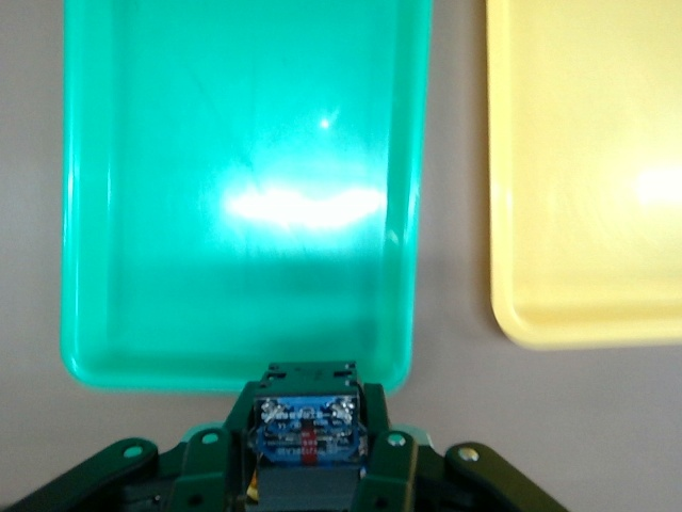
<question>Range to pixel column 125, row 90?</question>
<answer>305 millimeters</answer>
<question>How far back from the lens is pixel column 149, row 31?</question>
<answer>304 millimeters</answer>
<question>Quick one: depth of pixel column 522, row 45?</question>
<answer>318 millimeters</answer>
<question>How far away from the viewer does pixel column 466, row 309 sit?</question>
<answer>328 millimeters</answer>
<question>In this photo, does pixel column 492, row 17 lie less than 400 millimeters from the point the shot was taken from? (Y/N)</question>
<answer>Y</answer>
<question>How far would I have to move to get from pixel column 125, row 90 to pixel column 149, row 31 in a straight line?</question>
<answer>47 millimeters</answer>
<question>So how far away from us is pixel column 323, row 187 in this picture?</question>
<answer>317 millimeters</answer>
